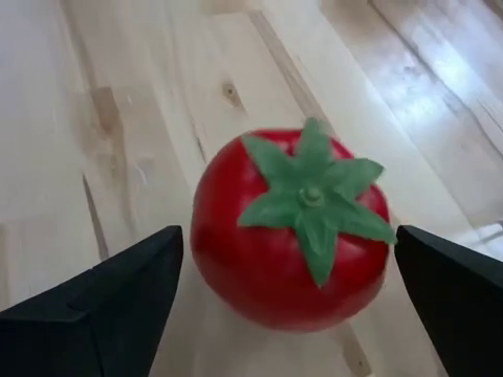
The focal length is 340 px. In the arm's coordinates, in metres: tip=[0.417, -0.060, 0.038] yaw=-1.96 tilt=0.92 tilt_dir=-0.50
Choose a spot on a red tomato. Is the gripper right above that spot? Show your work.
Red tomato: pixel (288, 246)
Spot straight below the gripper: (299, 244)
Error right in the image ≈ -0.007 m
Error up in the image ≈ -0.007 m
Image right, in the arm's axes = (cos(yaw), sin(yaw)) = (cos(-1.96), sin(-1.96)) = (-0.379, -0.925)
Image up, in the arm's axes = (-sin(yaw), cos(yaw)) = (0.925, -0.379)
Move = error right × image right + error up × image up = -0.007 × (-0.379, -0.925) + (-0.007) × (0.925, -0.379) = (-0.004, 0.009) m
Target = tip + move = (0.417, -0.060) + (-0.004, 0.009) = (0.413, -0.051) m
Distance to move = √((-0.004)² + 0.009²) = 0.010 m
Lined up (within 0.02 m)? 0.010 < 0.02, so yes
